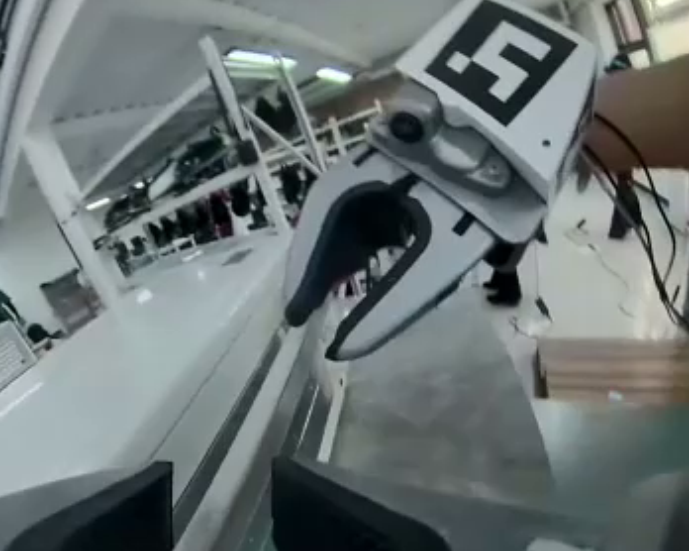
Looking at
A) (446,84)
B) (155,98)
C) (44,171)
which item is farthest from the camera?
(155,98)

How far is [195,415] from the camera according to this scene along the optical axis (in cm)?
13.8

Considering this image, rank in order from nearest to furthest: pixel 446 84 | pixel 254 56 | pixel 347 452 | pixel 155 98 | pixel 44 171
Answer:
pixel 446 84 → pixel 347 452 → pixel 44 171 → pixel 254 56 → pixel 155 98

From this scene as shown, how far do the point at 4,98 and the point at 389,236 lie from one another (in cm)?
310.0

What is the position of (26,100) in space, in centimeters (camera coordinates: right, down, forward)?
(-217.9, -148.3, 127.2)

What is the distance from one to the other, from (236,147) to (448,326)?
103.8 centimetres

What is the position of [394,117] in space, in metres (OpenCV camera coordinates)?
(0.029, -0.079, 0.154)

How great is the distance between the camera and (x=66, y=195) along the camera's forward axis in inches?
71.45

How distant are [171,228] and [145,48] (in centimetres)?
169.5

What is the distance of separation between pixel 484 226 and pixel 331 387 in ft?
1.032

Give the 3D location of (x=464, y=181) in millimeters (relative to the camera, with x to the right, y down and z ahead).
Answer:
(60, -46, 155)

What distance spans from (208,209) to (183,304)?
2203 mm

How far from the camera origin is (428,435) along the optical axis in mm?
373

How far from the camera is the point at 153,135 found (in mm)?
1356

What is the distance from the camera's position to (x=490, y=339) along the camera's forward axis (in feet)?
1.712

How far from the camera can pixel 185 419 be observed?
13.1 cm

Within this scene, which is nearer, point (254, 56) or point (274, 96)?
point (274, 96)

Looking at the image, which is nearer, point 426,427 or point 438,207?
point 438,207

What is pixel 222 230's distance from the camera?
2.258 meters

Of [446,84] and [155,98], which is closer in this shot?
[446,84]

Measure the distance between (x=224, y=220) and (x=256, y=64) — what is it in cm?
117.2

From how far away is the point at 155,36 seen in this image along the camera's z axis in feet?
6.102

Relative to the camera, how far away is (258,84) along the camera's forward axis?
146.6 cm
